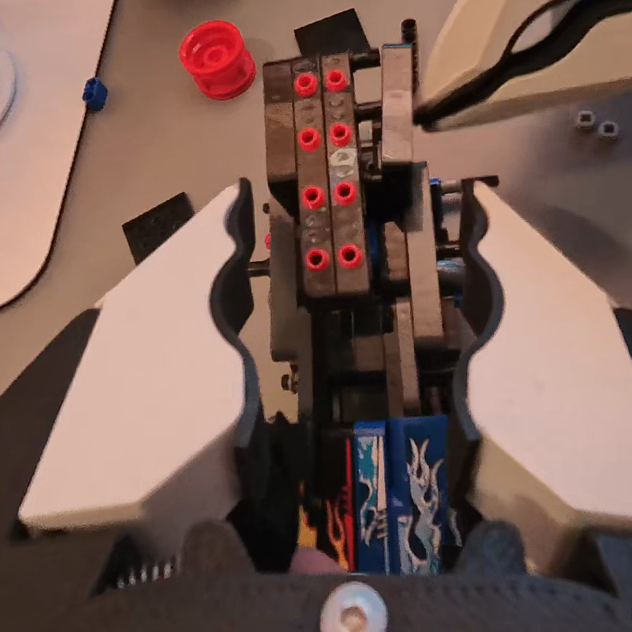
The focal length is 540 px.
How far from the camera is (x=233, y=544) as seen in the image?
2.49 inches

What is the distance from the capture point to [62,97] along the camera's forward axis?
277 millimetres

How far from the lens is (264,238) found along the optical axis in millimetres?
231

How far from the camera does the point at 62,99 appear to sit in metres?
0.277

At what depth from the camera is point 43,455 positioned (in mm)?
74

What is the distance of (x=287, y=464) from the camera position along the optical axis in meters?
0.131
